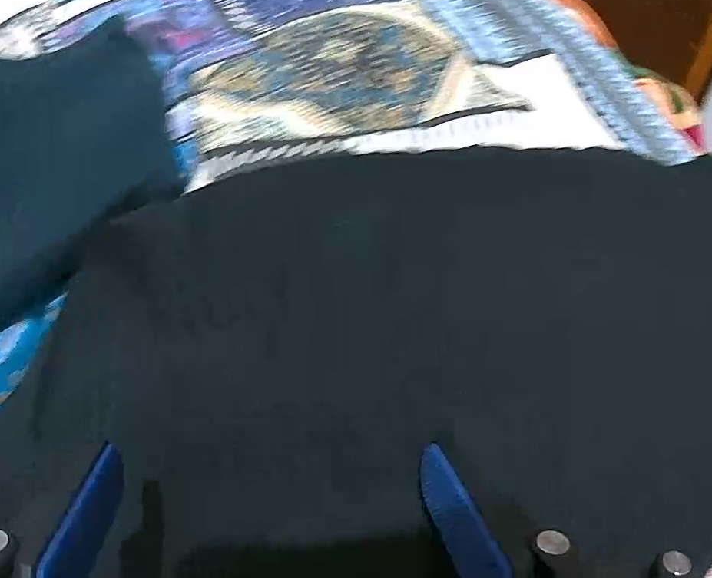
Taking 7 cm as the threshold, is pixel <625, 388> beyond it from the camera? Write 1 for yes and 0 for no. 1
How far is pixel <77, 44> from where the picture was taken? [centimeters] Somewhere near 37.2 cm.
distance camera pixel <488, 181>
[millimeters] Depth: 211 mm.
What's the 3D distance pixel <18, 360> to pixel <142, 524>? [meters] About 0.191 m, straight-line.
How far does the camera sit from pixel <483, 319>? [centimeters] That's 17.1 cm.
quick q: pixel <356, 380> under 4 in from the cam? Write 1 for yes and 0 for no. 0
